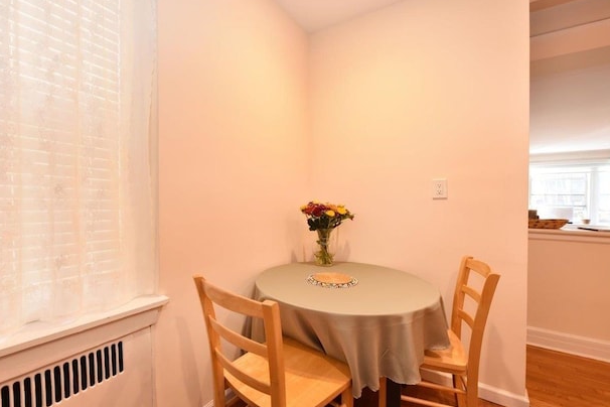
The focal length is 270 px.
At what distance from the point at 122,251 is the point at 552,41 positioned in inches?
111

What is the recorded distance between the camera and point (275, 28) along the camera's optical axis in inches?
71.4

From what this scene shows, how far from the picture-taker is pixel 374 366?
1.02 m

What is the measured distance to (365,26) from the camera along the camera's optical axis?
1.90 meters

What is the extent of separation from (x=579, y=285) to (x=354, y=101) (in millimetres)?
2227

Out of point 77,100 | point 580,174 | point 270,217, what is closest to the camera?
point 77,100

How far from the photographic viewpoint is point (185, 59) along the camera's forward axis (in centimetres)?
126

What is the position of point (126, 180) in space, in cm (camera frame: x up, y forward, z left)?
(9, 108, 70)

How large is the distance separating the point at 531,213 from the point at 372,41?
3761mm

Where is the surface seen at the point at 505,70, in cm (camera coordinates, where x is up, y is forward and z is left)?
(74, 146, -112)

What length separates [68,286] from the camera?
91 centimetres

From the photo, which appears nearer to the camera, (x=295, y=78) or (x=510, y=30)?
(x=510, y=30)

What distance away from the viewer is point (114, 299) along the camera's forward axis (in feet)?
3.39

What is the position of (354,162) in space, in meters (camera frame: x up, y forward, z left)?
(0.30, 1.95, -0.37)

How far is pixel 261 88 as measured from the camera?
1.70 meters

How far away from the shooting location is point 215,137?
55.2 inches

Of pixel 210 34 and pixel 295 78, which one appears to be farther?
pixel 295 78

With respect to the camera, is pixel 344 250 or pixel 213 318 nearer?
pixel 213 318

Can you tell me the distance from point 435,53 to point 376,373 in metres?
1.79

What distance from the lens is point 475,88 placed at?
1.54m

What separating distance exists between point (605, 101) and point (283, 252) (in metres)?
4.12

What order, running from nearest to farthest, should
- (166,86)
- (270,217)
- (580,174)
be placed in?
(166,86) → (270,217) → (580,174)

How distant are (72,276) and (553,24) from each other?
2.97 metres
